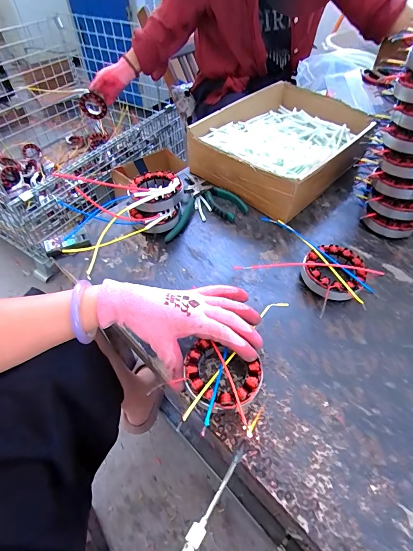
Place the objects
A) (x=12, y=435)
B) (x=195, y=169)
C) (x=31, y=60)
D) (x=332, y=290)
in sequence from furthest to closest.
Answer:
(x=31, y=60)
(x=195, y=169)
(x=332, y=290)
(x=12, y=435)

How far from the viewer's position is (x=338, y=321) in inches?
16.43

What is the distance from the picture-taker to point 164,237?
501 millimetres

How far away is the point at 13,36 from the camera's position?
4.255ft

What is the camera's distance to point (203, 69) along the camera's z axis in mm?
994

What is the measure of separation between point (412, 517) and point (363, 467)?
0.051 meters

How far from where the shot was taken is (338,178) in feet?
1.995

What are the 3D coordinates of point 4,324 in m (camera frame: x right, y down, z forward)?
(-0.200, 0.048, 0.306)

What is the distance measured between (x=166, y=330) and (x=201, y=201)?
29.7 cm

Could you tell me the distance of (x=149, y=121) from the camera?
1.238 m

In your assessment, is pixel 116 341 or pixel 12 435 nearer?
pixel 12 435

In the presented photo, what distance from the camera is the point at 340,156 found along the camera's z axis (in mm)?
525

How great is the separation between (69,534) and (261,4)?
1168 mm

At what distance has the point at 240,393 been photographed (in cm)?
32.5

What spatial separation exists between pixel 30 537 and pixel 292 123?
0.793 metres

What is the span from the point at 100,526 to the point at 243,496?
361 millimetres

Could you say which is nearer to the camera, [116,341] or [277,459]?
[277,459]

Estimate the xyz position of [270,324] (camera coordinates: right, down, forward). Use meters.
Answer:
(0.086, 0.066, 0.413)

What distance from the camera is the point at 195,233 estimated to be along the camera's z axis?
1.692 ft

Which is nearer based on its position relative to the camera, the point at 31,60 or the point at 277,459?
the point at 277,459

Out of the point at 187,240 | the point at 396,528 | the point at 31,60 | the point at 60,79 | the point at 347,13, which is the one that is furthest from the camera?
the point at 31,60

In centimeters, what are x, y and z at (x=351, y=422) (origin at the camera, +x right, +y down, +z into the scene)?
(15.7, 16.0, 33.6)

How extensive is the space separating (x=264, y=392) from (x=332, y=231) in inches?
12.25
